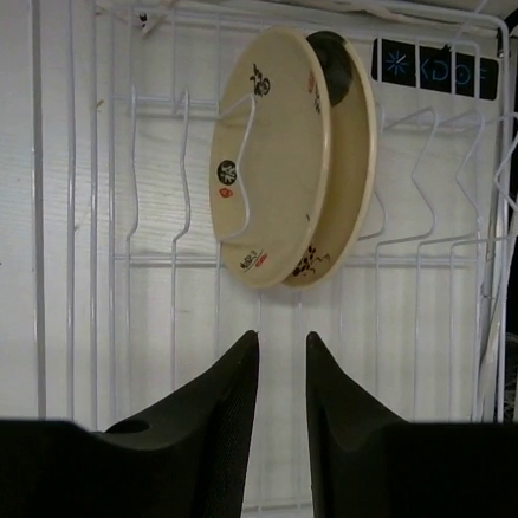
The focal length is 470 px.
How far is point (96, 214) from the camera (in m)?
0.334
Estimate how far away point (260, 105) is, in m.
0.292
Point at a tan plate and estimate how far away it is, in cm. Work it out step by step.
Location: (284, 166)
Endpoints: (264, 287), (277, 28)
Size in pixels = sqrt((277 - 264)**2 + (287 - 28)**2) = 259 px
Physical size ~ 14.4 cm
Depth = focal length * physical size / size in pixels = 470 * 14.4 / 259 = 26.1 cm
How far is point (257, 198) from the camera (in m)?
0.300
